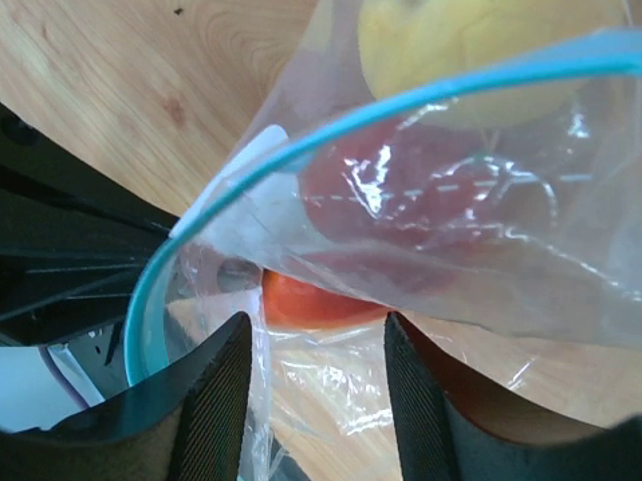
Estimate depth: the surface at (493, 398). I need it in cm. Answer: 8.6 cm
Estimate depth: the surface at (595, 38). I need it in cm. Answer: 13.5 cm
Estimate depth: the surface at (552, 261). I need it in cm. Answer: 15.5 cm
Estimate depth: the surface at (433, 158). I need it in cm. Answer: 16.0 cm
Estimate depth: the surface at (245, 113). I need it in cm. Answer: 23.2 cm
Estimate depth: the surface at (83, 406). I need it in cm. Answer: 39.8 cm
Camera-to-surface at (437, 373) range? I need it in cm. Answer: 9.8 cm
